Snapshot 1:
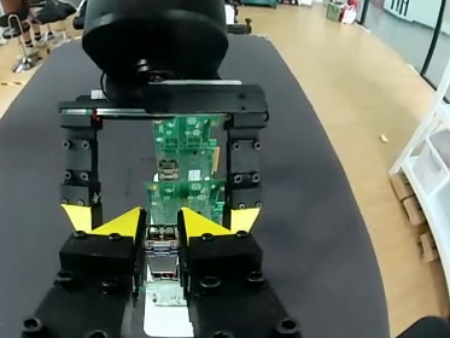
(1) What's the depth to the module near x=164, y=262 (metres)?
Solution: The camera is separated from the module near x=164, y=262 by 0.13 m.
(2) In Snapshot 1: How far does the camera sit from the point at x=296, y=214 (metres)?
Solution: From where the picture was taken, the point at x=296, y=214 is about 0.35 m away.
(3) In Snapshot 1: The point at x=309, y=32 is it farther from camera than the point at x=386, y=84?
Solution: Yes.
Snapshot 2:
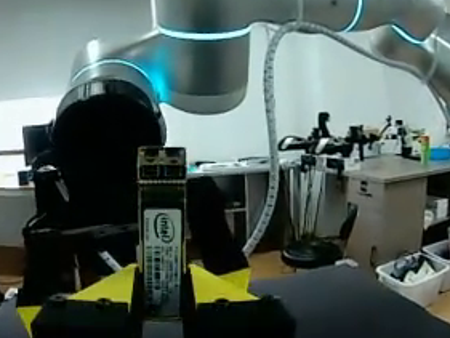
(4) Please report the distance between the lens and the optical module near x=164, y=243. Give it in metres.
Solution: The camera is separated from the optical module near x=164, y=243 by 0.11 m.
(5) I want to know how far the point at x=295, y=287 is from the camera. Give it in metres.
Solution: Seen from the camera, the point at x=295, y=287 lies at a depth of 0.59 m.
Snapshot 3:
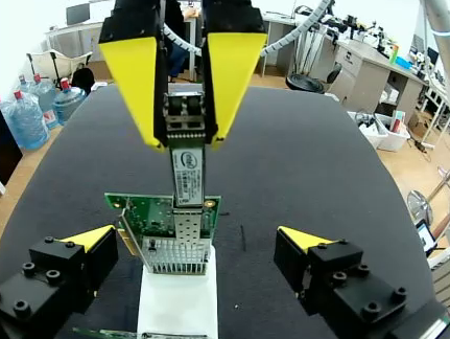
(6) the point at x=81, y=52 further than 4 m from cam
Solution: No.
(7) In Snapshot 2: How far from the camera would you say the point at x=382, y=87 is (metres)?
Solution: Seen from the camera, the point at x=382, y=87 lies at a depth of 3.12 m.
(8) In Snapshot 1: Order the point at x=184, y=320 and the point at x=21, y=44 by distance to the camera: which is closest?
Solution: Of the point at x=184, y=320 and the point at x=21, y=44, the lower depth value goes to the point at x=184, y=320.
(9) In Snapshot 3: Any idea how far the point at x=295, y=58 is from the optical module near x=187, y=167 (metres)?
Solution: The distance separating the point at x=295, y=58 and the optical module near x=187, y=167 is roughly 2.67 m.
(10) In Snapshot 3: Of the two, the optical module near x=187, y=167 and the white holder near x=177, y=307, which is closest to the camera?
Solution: Of the white holder near x=177, y=307 and the optical module near x=187, y=167, the one nearer the lens is the optical module.
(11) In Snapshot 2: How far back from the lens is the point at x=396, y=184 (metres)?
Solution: Along the camera's viewing axis, the point at x=396, y=184 is 1.80 m out.
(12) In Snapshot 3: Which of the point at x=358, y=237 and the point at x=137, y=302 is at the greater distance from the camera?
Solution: Of the point at x=358, y=237 and the point at x=137, y=302, the one with the larger depth is the point at x=358, y=237.
